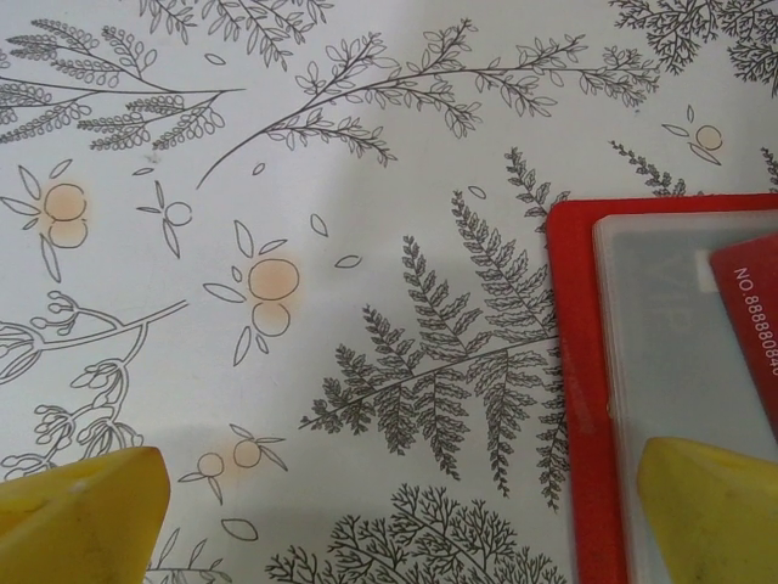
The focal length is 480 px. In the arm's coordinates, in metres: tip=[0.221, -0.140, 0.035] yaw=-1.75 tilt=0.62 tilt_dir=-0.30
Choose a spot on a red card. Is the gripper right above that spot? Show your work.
Red card: pixel (748, 309)
Where the gripper would land: (394, 447)
Offset right in the image ≈ 0.089 m
Offset up in the image ≈ 0.031 m
Image right, in the arm's axes = (cos(yaw), sin(yaw)) = (cos(-1.75), sin(-1.75)) = (-0.178, -0.984)
Image up, in the arm's axes = (-sin(yaw), cos(yaw)) = (0.984, -0.178)
Move = offset right * image right + offset up * image up = 0.089 * (-0.178, -0.984) + 0.031 * (0.984, -0.178) = (0.015, -0.093) m
New position = tip + move = (0.221, -0.140) + (0.015, -0.093) = (0.236, -0.233) m
Length of the move = sqrt(0.015^2 + (-0.093)^2) = 0.094 m
Lined up (within 0.02 m)? 0.094 >= 0.02, so no
